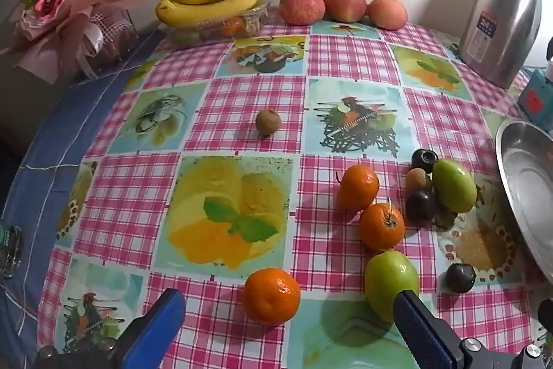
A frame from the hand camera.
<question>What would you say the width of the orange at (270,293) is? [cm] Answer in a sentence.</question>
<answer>The orange at (270,293) is approximately 3.7 centimeters in width.</answer>
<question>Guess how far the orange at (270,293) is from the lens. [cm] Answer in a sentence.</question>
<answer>The camera is separated from the orange at (270,293) by 15.3 centimeters.</answer>
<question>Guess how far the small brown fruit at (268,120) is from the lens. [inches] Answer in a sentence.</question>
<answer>From the viewpoint of this photo, the small brown fruit at (268,120) is 8.9 inches away.</answer>
